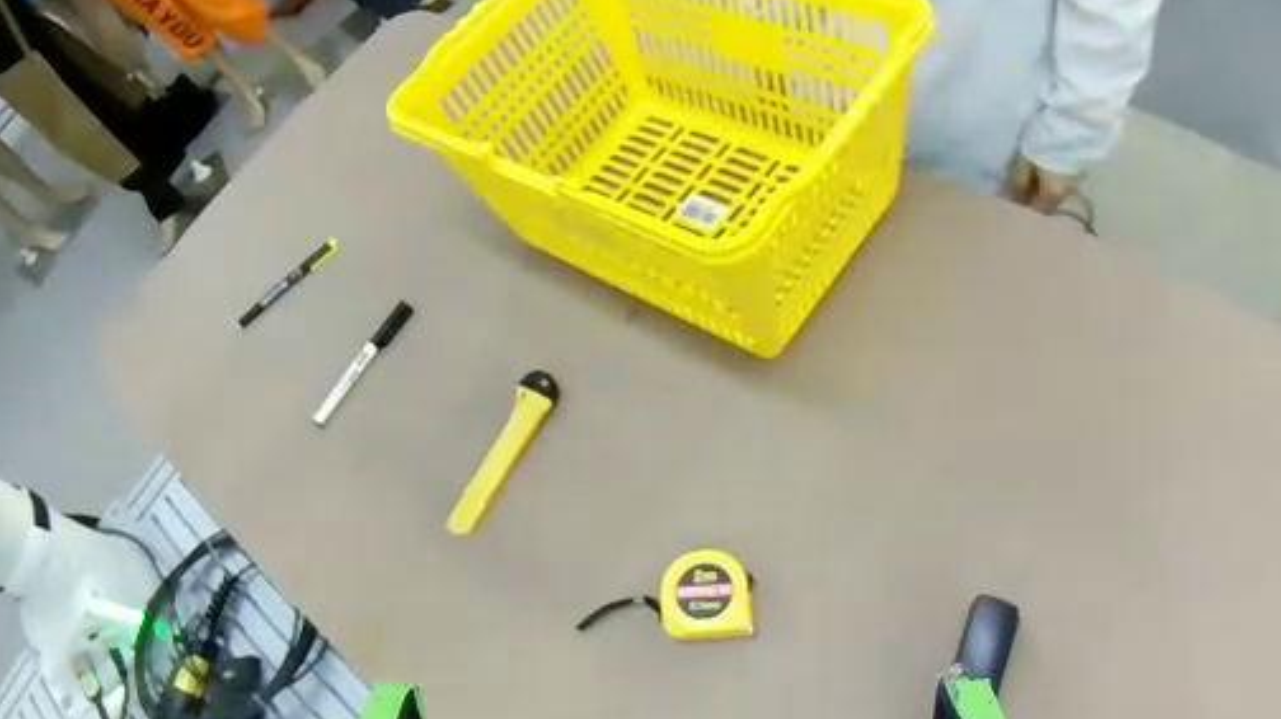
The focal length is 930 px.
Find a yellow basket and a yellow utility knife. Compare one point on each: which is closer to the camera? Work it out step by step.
Yellow basket: pixel (667, 123), depth ~ 83.1 cm
Yellow utility knife: pixel (499, 450), depth ~ 70.7 cm
Depths: 70.7 < 83.1
Closer to the camera: yellow utility knife
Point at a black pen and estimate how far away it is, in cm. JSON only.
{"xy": [285, 285], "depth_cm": 88.9}
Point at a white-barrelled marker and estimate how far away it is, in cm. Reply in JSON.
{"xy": [362, 362], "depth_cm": 80.0}
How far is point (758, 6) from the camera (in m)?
0.669
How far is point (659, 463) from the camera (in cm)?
67.7
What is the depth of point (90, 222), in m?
2.710
